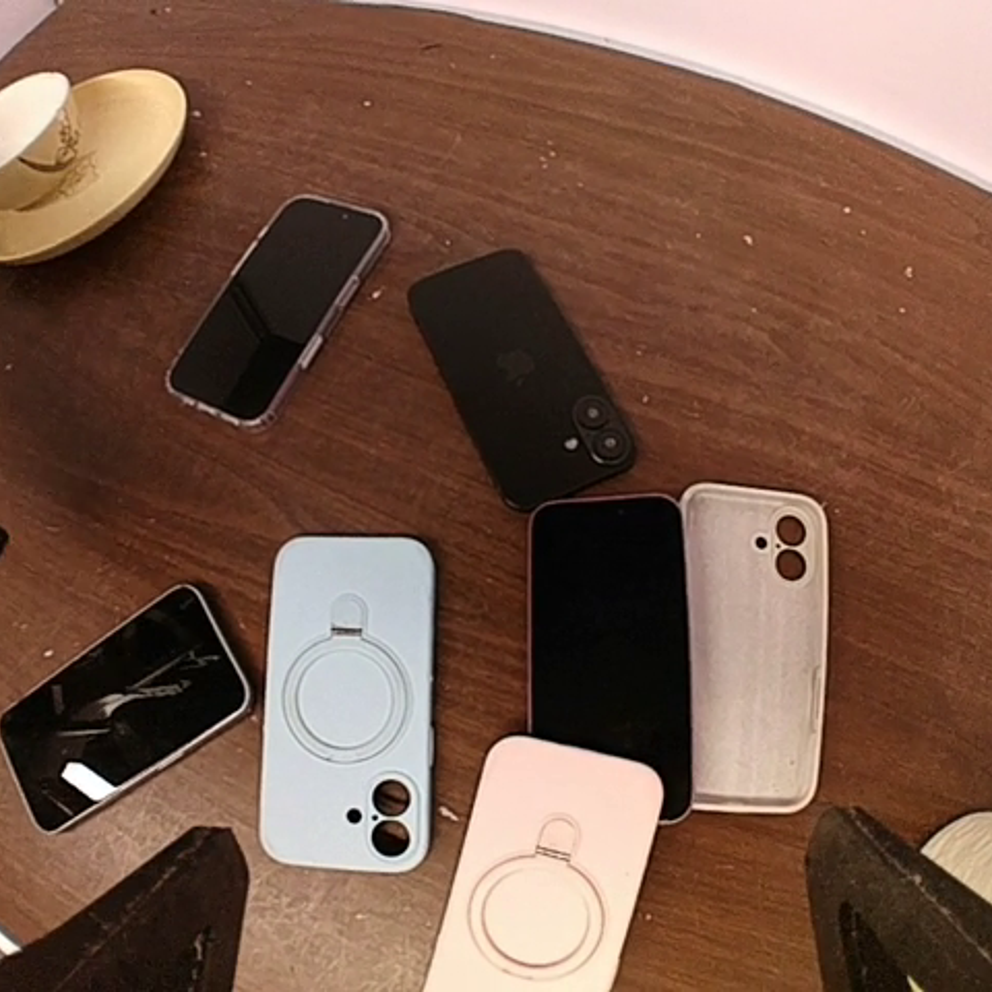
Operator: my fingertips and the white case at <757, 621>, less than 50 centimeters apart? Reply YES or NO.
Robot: YES
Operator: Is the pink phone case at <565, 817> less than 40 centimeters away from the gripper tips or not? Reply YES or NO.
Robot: YES
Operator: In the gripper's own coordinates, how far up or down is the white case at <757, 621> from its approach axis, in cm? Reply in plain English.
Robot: The gripper's vertical error to the white case at <757, 621>, expressed in its own frame, is 9.2 centimeters down.
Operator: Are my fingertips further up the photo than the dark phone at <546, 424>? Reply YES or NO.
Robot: NO.
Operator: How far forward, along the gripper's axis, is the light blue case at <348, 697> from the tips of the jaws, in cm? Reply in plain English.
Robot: Approximately 16.8 centimeters.
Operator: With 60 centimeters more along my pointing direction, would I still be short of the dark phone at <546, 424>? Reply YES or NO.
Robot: NO
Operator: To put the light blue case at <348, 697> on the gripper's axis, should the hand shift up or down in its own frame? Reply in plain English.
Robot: Move down.
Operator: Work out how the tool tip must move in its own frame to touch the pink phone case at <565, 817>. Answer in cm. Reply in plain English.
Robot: Move 1.9 centimeters to the right, 13.9 centimeters down and 12.5 centimeters forward.
